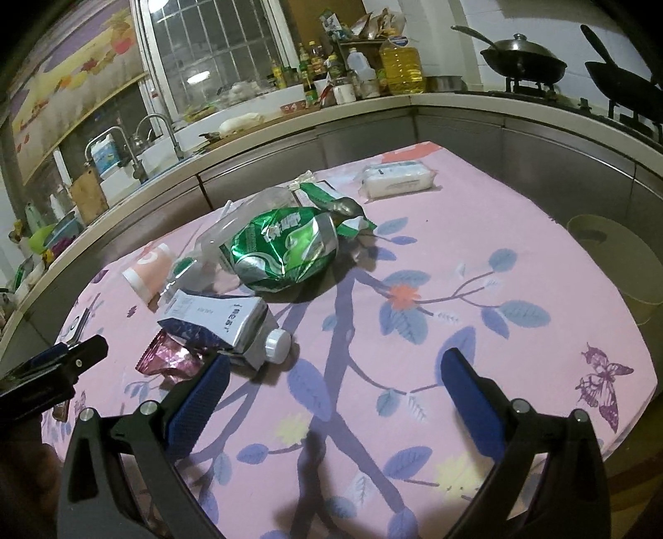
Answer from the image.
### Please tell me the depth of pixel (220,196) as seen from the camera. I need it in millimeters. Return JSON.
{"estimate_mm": 672}

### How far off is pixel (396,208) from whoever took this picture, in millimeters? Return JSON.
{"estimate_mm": 330}

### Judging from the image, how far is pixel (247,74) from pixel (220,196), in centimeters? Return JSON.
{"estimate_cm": 83.2}

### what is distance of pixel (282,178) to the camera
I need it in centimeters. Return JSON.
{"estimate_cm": 72.0}

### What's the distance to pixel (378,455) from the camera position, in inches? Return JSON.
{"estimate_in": 5.5}

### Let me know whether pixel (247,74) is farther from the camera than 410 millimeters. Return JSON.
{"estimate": true}

